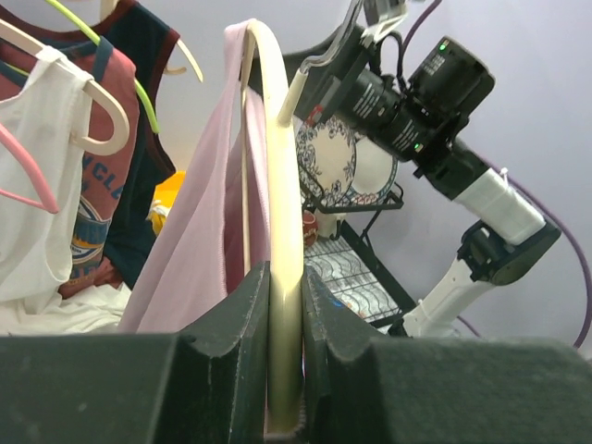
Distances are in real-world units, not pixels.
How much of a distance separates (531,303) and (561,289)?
0.073 metres

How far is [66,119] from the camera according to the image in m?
0.412

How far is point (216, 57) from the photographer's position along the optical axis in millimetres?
945

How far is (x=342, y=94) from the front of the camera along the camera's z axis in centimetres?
34.2

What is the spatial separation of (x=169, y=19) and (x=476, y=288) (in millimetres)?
842

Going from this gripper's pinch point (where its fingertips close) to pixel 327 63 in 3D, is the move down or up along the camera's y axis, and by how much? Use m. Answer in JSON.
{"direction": "up", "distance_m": 0.168}

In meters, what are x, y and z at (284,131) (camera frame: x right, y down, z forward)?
(-0.002, -0.039, 0.152)

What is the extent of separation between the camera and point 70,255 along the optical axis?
528 mm

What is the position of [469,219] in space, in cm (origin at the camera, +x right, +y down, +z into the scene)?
(45.0, -1.4, 89.9)

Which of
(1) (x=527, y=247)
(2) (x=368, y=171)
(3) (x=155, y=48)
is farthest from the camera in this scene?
(2) (x=368, y=171)

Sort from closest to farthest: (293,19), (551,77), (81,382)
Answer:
(81,382) → (551,77) → (293,19)

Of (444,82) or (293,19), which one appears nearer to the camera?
(444,82)

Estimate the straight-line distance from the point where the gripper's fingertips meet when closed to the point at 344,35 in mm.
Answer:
268

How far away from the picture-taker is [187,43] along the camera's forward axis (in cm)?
87.5

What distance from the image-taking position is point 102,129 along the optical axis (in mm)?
461

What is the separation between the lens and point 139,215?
31.00 inches

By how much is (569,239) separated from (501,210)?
1.140 ft

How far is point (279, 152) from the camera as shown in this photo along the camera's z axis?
0.148 meters

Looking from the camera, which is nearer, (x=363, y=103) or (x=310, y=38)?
(x=363, y=103)

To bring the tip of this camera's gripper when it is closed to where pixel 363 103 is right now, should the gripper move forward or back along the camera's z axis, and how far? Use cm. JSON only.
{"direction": "forward", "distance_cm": 20.6}

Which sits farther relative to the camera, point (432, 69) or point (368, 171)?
point (368, 171)

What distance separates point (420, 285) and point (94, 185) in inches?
34.13

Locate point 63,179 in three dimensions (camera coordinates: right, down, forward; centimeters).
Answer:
(-28.7, -5.8, 45.8)

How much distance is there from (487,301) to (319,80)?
0.799 m

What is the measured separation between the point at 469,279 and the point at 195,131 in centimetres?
81.8

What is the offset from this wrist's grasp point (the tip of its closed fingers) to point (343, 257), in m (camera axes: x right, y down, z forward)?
(0.158, 0.074, 0.887)

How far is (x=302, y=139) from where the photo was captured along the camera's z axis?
0.870 meters
